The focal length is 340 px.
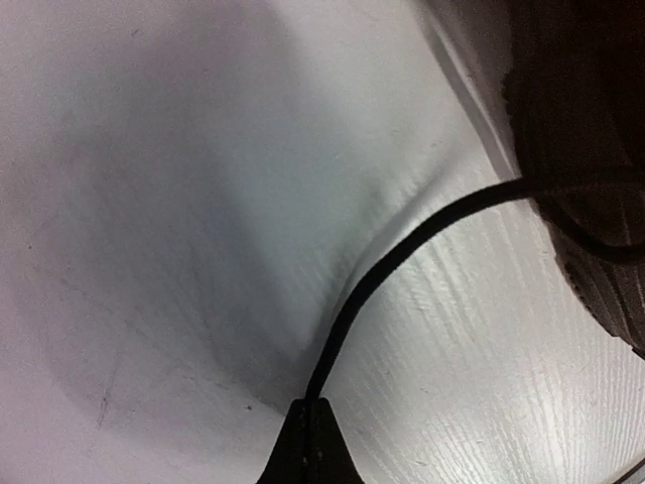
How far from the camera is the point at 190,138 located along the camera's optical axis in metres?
0.077

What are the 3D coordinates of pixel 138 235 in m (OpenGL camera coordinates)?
(-0.046, 0.000, -0.082)

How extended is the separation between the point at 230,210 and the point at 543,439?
145 millimetres

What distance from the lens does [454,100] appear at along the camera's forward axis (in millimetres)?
74

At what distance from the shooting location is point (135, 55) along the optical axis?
0.072m

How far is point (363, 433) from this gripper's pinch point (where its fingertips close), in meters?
0.019

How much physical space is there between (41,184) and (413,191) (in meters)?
0.105

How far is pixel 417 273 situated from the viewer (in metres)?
0.084

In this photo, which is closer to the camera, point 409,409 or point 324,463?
point 324,463

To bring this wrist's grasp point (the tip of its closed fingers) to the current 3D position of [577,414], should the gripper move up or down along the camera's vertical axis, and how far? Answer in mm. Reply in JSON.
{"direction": "down", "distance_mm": 22}

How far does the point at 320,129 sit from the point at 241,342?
0.193 feet

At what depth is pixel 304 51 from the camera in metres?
0.072

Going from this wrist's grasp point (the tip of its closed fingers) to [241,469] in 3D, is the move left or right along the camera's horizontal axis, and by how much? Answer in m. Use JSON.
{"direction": "left", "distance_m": 0.027}

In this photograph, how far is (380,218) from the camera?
0.081 metres

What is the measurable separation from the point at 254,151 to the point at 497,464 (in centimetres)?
14.4

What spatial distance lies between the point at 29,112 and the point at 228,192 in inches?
2.78

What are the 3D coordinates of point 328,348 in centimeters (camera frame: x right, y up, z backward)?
(0.4, -3.0, -8.9)

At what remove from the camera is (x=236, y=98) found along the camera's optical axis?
75 mm

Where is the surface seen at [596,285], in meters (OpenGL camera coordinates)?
(0.080, -0.014, -0.074)

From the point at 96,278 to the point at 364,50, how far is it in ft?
0.309

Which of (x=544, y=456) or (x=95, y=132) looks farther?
(x=544, y=456)

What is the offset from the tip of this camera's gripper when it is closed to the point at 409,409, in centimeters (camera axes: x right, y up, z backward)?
(2.9, -0.2, -0.1)

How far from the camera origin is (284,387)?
0.303 feet

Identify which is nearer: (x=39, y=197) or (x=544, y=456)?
(x=39, y=197)

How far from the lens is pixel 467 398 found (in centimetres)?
9.4
